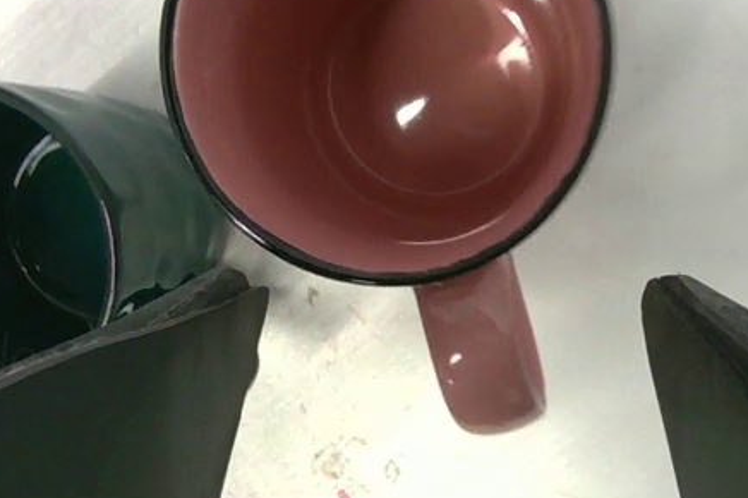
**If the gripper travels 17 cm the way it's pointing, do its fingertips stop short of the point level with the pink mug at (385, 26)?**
No.

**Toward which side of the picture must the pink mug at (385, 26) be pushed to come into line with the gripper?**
right

